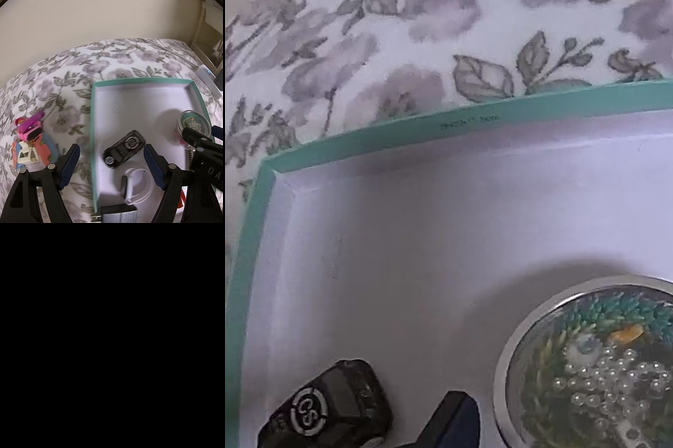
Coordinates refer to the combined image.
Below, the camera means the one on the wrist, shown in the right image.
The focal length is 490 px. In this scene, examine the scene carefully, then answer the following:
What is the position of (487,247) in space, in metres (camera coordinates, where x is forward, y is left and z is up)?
(0.196, -0.015, -0.009)

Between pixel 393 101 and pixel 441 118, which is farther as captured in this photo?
pixel 393 101

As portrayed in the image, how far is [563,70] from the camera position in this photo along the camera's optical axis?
0.223m

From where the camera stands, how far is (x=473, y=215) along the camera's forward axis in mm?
204

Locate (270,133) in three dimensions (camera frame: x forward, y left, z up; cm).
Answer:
(29.7, 11.8, 5.8)

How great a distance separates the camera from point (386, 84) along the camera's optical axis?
0.269 metres

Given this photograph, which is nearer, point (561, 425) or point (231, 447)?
point (561, 425)

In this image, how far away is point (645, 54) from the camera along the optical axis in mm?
209

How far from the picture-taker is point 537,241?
0.188 meters

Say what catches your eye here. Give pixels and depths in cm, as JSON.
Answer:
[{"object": "round tin", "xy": [619, 409], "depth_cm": 10.4}]

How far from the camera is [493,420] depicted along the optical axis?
16.6 centimetres

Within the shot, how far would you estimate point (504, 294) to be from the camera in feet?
0.604

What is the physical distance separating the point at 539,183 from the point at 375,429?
0.385ft

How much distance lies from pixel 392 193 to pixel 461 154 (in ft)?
0.124

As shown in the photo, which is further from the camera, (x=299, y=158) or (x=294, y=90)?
(x=294, y=90)

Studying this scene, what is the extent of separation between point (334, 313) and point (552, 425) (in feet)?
0.431

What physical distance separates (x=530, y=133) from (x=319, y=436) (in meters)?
0.145

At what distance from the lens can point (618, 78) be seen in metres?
0.209
